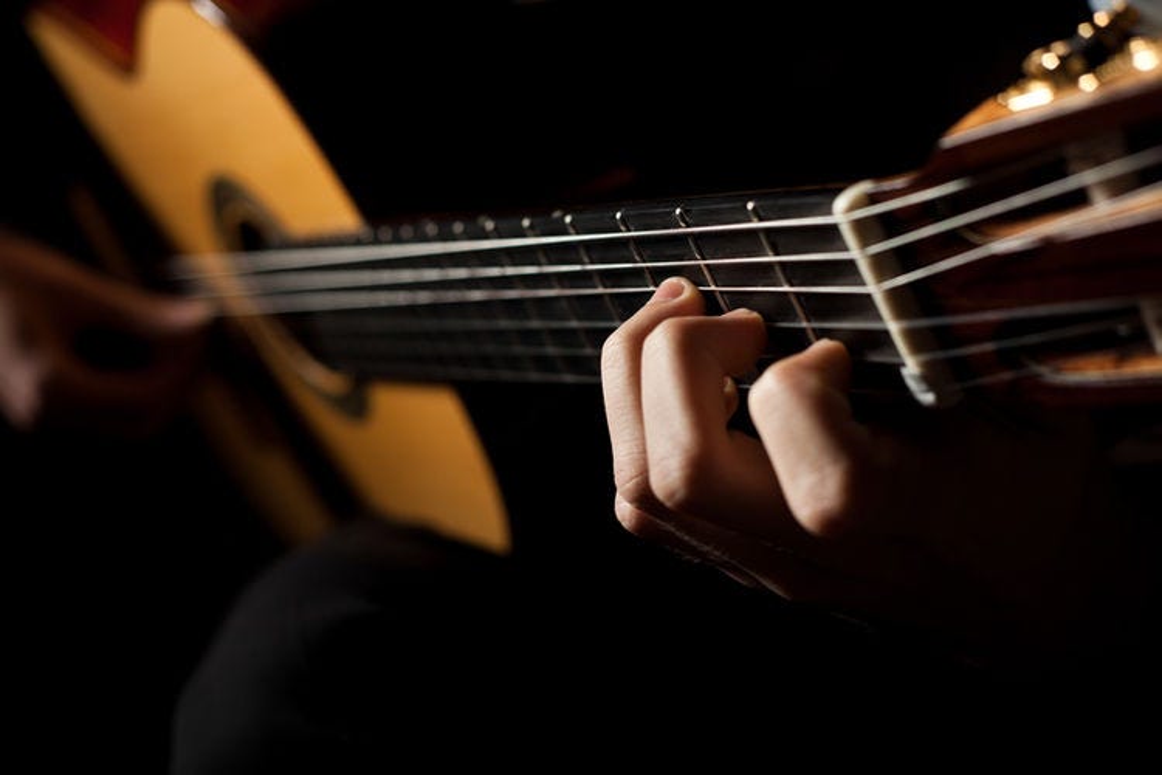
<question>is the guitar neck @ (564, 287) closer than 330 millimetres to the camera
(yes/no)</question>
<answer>No</answer>
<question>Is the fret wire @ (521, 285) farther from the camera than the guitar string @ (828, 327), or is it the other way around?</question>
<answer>The fret wire</answer>
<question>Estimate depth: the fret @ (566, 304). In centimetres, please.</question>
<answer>Around 56 centimetres</answer>
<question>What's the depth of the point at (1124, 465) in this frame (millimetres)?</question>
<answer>Around 550 millimetres</answer>
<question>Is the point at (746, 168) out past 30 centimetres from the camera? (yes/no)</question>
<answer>Yes</answer>
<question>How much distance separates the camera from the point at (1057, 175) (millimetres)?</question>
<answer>Around 431 millimetres</answer>
